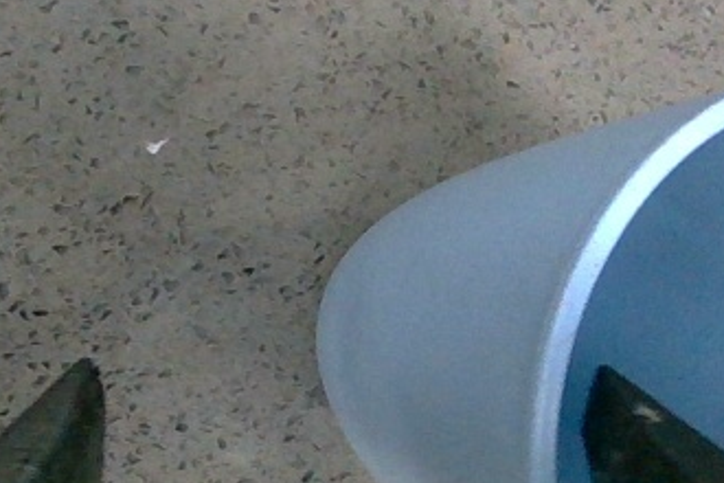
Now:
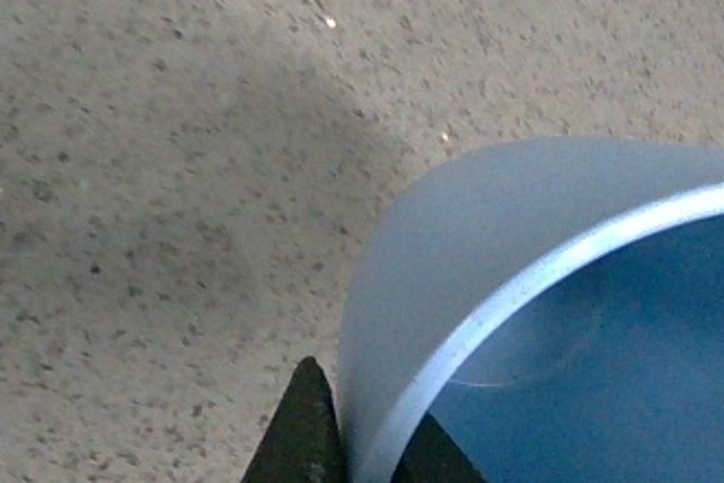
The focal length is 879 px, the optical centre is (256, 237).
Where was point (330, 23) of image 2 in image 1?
hidden
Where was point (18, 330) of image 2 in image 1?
out of view
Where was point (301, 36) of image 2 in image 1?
hidden
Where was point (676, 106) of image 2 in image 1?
out of view
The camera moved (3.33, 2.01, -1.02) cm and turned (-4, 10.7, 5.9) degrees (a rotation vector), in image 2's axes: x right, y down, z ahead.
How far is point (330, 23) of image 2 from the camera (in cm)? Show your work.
Same point in image 1: hidden, so can't triangulate
Estimated depth ≈ 24.2 cm
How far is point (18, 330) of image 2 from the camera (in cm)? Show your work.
Same point in image 1: out of view, so can't triangulate
Estimated depth ≈ 19.3 cm
